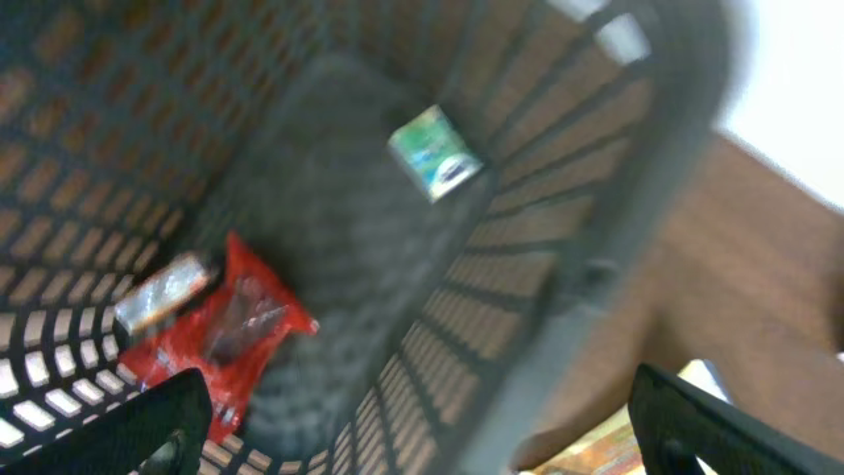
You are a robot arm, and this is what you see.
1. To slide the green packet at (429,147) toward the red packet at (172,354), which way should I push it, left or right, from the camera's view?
Left
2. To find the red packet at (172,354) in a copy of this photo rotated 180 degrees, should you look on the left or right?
Right
